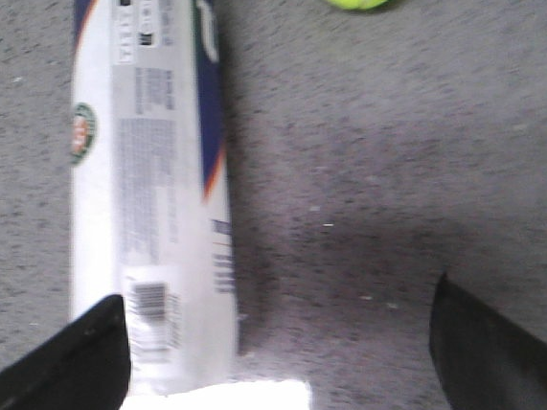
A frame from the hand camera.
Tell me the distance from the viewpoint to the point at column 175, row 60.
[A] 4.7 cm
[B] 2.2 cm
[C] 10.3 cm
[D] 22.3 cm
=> D
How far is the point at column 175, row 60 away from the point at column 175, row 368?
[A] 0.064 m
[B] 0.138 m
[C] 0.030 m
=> B
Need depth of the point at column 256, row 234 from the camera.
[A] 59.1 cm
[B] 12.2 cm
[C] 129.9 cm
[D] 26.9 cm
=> D
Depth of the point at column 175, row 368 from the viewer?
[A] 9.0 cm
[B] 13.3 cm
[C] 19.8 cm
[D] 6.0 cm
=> C
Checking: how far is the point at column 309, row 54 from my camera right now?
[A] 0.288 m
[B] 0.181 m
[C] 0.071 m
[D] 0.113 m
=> A
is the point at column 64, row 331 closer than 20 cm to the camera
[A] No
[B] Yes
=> B
